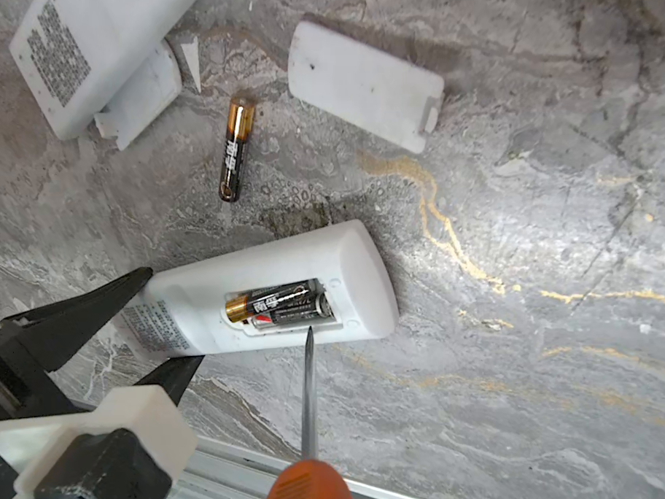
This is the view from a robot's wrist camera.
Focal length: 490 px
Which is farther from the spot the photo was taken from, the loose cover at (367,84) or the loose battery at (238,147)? The loose battery is further away.
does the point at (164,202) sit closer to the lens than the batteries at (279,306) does No
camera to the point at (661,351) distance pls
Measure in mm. Its depth is about 172 millimetres.
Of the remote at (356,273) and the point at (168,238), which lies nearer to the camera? The remote at (356,273) is nearer.
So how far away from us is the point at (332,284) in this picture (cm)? Roughly 20 centimetres from the viewpoint.
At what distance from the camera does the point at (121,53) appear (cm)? The camera is 21 centimetres from the point at (121,53).
